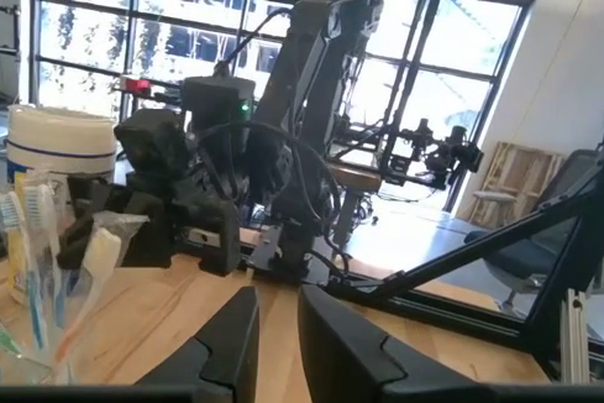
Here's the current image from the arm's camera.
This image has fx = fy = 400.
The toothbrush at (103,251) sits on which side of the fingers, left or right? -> Left.
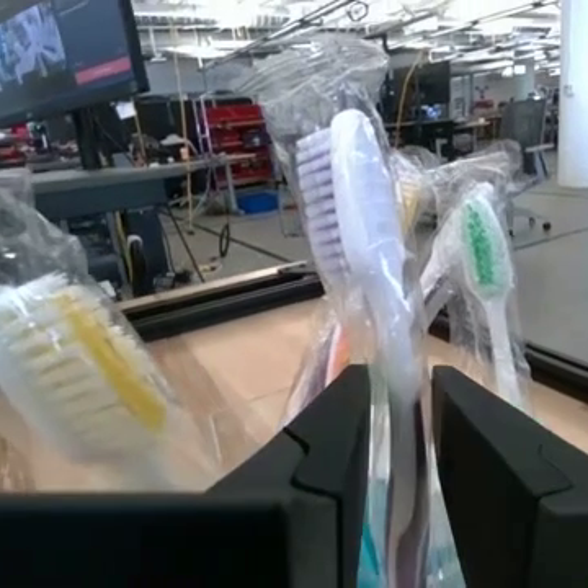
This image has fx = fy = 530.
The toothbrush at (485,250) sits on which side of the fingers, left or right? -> Right.
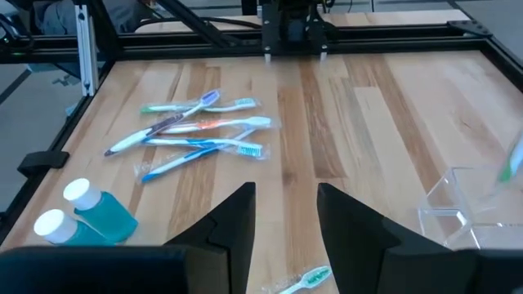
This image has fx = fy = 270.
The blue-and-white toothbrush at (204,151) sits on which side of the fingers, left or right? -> Left.
